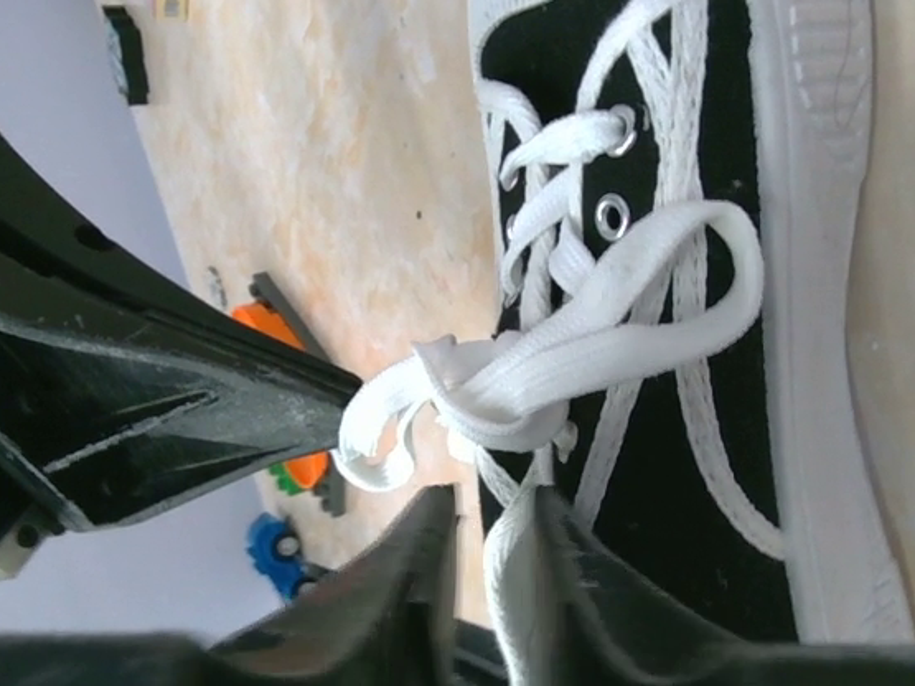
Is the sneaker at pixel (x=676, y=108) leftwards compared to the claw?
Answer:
Nope.
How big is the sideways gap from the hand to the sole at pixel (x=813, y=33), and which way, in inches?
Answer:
2 inches right to line up with the sole at pixel (x=813, y=33).
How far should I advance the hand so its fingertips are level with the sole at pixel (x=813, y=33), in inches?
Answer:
That'd be 2 inches.
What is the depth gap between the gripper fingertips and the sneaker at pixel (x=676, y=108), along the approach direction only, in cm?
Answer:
That'd be 3 centimeters.
